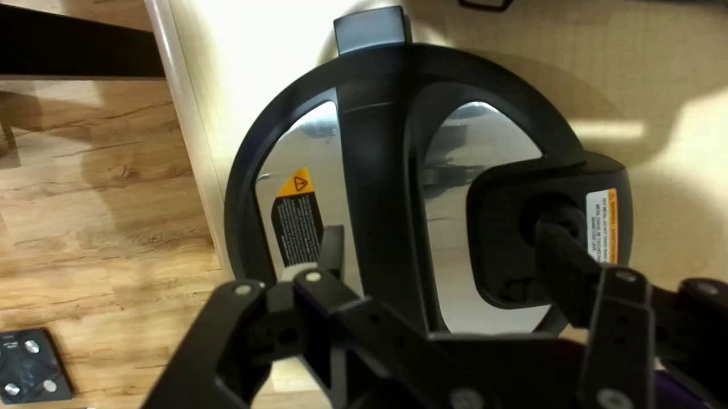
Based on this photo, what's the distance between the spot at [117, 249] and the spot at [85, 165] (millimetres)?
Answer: 263 millimetres or so.
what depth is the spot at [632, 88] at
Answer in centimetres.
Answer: Somewhere near 27.2 centimetres.
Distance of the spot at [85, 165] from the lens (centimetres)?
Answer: The depth is 120.5 centimetres.
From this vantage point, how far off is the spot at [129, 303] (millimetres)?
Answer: 1323 millimetres or so.
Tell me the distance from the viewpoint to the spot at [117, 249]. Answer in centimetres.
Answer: Approximately 127.2 centimetres.
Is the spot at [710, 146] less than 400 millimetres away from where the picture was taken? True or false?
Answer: true
